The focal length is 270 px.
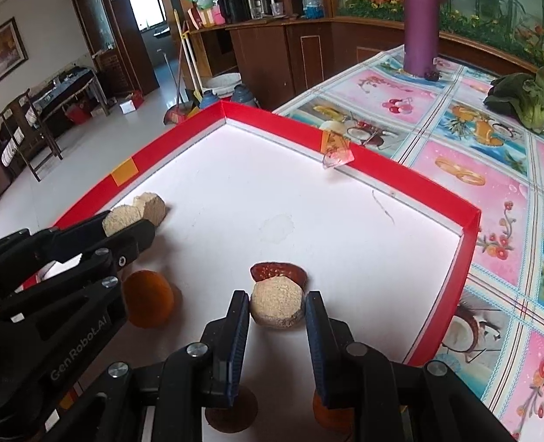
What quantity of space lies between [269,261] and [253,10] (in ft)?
5.647

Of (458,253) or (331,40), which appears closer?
(458,253)

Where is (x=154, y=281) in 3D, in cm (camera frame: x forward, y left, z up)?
(13.4, 6.5, -3.3)

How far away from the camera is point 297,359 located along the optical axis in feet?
0.405

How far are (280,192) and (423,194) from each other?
0.106 meters

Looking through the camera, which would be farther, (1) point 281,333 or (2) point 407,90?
(2) point 407,90

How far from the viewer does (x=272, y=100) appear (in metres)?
1.536

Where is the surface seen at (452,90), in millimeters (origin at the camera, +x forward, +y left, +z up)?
(322, -288, 214)

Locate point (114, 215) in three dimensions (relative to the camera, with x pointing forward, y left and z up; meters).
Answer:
(0.152, 0.102, 0.004)

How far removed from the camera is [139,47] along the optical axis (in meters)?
2.562

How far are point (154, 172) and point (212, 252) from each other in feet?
0.397

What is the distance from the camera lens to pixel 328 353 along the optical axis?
0.076m

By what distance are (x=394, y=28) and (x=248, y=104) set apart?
916mm

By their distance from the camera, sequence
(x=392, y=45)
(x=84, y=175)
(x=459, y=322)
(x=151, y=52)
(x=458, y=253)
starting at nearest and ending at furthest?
(x=459, y=322), (x=458, y=253), (x=392, y=45), (x=84, y=175), (x=151, y=52)

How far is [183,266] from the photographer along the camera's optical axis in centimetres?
16.7

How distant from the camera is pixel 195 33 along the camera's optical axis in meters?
1.516

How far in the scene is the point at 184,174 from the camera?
0.756 feet

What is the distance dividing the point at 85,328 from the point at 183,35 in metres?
2.057

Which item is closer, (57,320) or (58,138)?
(57,320)

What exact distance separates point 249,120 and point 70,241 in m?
0.195

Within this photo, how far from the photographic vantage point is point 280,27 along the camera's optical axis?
1.104 meters

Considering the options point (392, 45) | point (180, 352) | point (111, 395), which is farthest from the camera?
point (392, 45)

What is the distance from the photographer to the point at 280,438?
0.319ft
